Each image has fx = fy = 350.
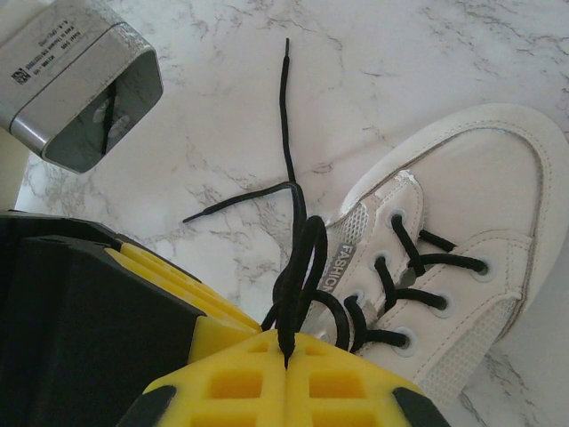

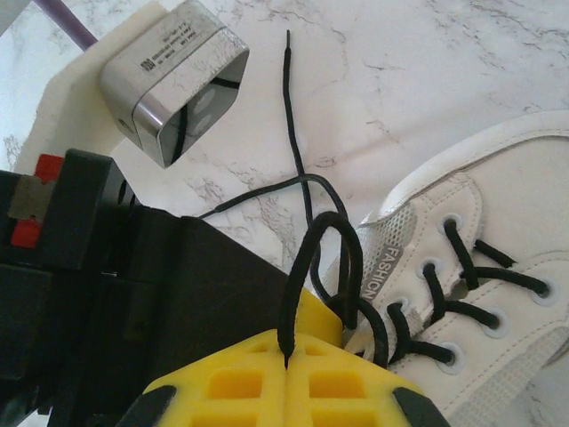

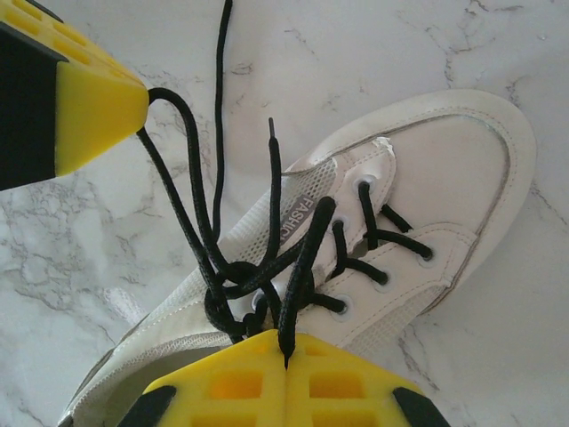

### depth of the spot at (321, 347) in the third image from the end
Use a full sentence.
Relative to the camera, the spot at (321, 347) in the third image from the end sits at a depth of 3.2 in.

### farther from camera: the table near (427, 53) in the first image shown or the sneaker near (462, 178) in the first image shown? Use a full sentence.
Checking the table near (427, 53) in the first image shown against the sneaker near (462, 178) in the first image shown, the farther from the camera turns out to be the table.

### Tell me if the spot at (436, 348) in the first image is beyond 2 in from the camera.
Yes.

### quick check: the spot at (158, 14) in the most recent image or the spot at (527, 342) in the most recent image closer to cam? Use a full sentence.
Of the spot at (158, 14) in the most recent image and the spot at (527, 342) in the most recent image, the shallower in depth is the spot at (527, 342) in the most recent image.

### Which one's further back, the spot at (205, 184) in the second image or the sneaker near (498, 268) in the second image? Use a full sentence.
Measured from the camera, the farther of the spot at (205, 184) in the second image and the sneaker near (498, 268) in the second image is the spot at (205, 184) in the second image.

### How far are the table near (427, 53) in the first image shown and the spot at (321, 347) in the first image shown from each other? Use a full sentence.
The Euclidean distance from the table near (427, 53) in the first image shown to the spot at (321, 347) in the first image shown measures 8.1 in.

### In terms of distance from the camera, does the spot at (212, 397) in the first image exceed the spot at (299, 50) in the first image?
No.

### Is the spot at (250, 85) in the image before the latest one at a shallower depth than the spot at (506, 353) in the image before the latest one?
No.

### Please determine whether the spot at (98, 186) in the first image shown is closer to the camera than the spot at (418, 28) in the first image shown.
No.

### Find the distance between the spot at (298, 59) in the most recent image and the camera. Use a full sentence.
The camera depth at the spot at (298, 59) in the most recent image is 8.1 in.

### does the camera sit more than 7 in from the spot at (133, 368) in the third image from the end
No.

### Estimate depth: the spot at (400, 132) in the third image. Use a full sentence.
The distance from the camera to the spot at (400, 132) in the third image is 5.7 in.

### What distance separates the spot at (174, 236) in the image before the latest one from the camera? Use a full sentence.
The camera is separated from the spot at (174, 236) in the image before the latest one by 3.8 in.

